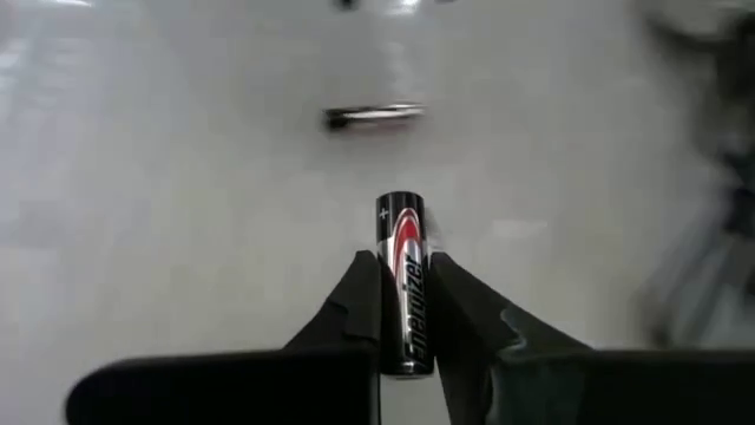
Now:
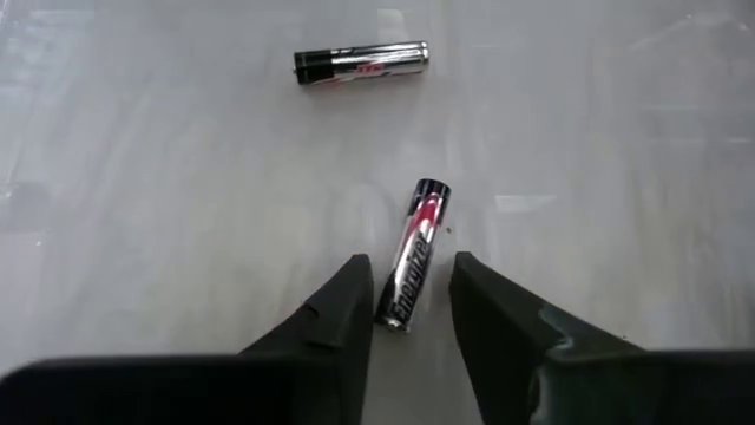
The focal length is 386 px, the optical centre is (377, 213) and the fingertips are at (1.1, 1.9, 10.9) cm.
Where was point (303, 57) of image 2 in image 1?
[330, 112]
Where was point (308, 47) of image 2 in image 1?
[332, 105]
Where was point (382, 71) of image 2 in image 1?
[389, 122]
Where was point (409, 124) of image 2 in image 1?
[408, 161]
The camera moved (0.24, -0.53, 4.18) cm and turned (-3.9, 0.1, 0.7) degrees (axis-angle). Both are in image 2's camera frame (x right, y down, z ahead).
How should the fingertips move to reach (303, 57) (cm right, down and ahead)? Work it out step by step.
In image 1: (330, 112)
Lens distortion: small
Corrected for the turn = (330, 112) rotated by (3.9, -0.1, -0.7) degrees = (327, 84)
Disparity in y = 84 - 57 = 27 px
Pixels from centre = 84 - 213 = -129 px
Depth = (focal length * move down - pixels from centre * move ahead) / disparity = (386 * (-0.53) - (-129) * 4.18) / 27 = (-204.58 - (-539.22)) / 27 = 334.64 / 27 = 12.4 cm
Right of the camera = (x - centre x) * depth / focal length = (303 - 377) * 12.4 / 386 = -2.4 cm
Down from the camera = (y - centre y) * depth / focal length = (57 - 213) * 12.4 / 386 = -5.0 cm
Offset = (right, down, depth) - fingertips = (-2.4, -5.0, 12.4) - (1.1, 1.9, 10.9) = (-3.5, -6.9, 1.5) cm
Between the fingers? no
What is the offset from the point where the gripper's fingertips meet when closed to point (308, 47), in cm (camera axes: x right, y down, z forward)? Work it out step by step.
In image 1: (332, 105)
Lens distortion: small
Corrected for the turn = (332, 105) rotated by (3.9, -0.1, -0.7) degrees = (329, 77)
Disparity in y = 77 - 47 = 30 px
Pixels from centre = 77 - 213 = -136 px
Depth = (focal length * move down - pixels from centre * move ahead) / disparity = (386 * (-0.53) - (-136) * 4.18) / 30 = (-204.58 - (-568.48)) / 30 = 363.9 / 30 = 12.1 cm
Right of the camera = (x - centre x) * depth / focal length = (308 - 377) * 12.1 / 386 = -2.2 cm
Down from the camera = (y - centre y) * depth / focal length = (47 - 213) * 12.1 / 386 = -5.2 cm
Offset = (right, down, depth) - fingertips = (-2.2, -5.2, 12.1) - (1.1, 1.9, 10.9) = (-3.3, -7.1, 1.2) cm
Between the fingers? no
